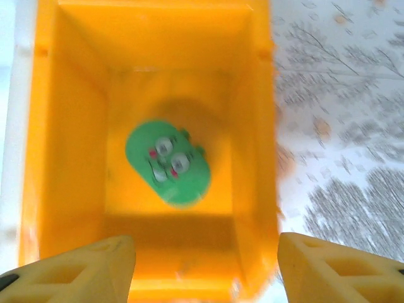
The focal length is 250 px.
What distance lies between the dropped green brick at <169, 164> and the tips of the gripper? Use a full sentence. Right now, the dropped green brick at <169, 164> is 74 mm from the gripper tips.
